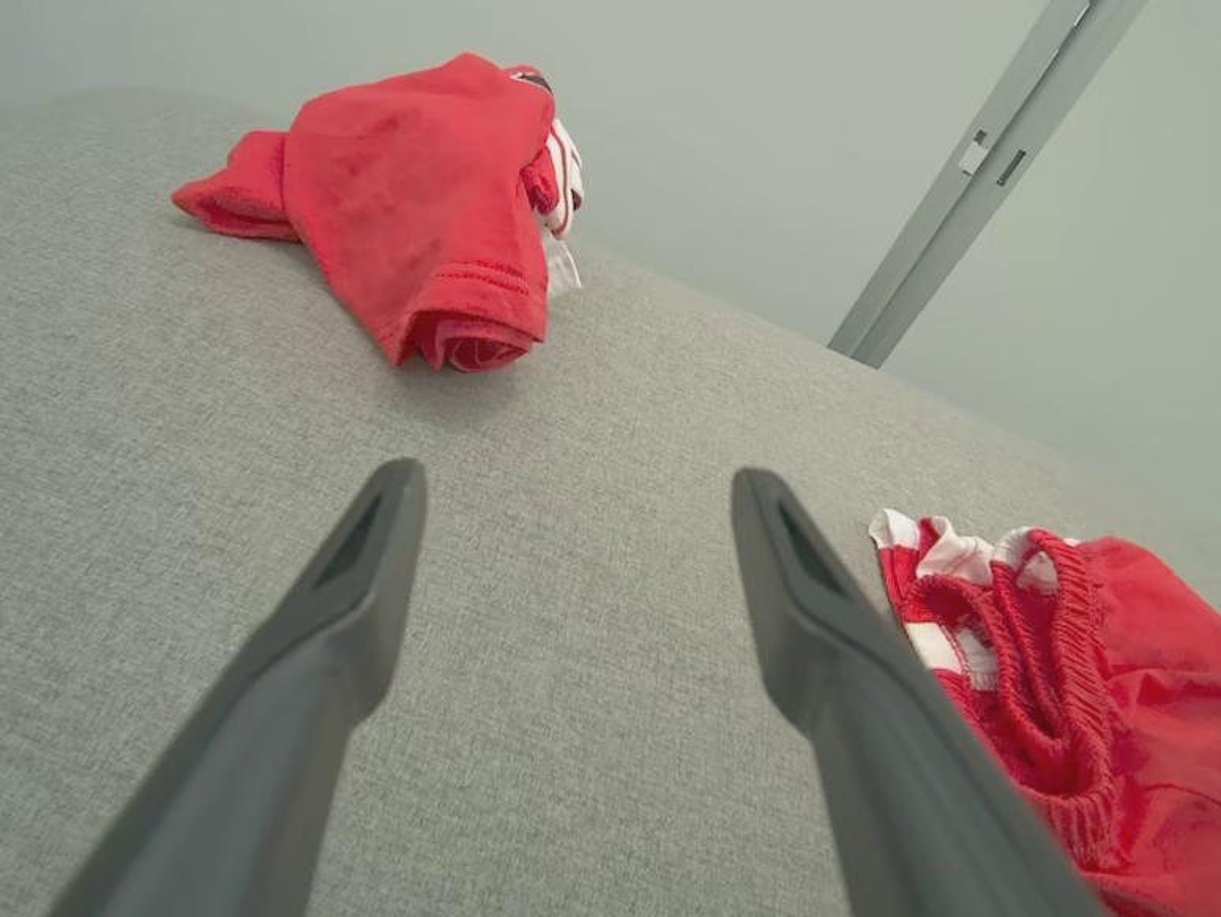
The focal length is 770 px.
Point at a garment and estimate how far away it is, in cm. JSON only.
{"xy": [410, 180], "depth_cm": 28.0}
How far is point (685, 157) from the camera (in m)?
0.642
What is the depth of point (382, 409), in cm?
26.9
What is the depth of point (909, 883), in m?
0.063
